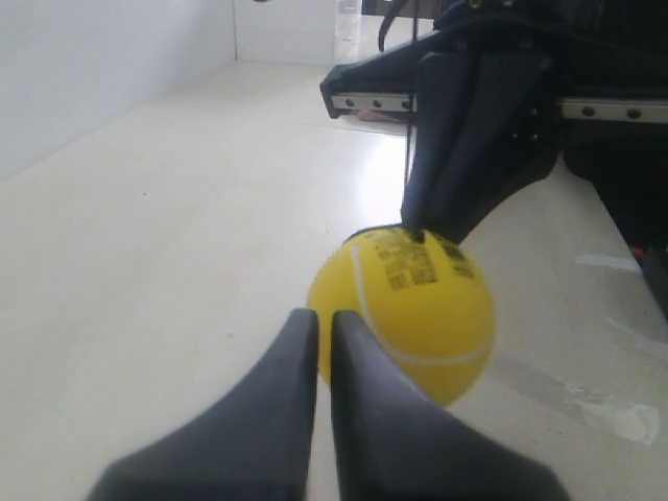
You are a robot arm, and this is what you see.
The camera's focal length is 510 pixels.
point (x=78, y=270) distance to camera ... 0.458 metres
depth of point (x=374, y=221) ... 0.553 metres
point (x=143, y=135) observed depth ... 0.752 metres
farther from lens, point (x=27, y=449) or point (x=627, y=166) ... Point (x=627, y=166)
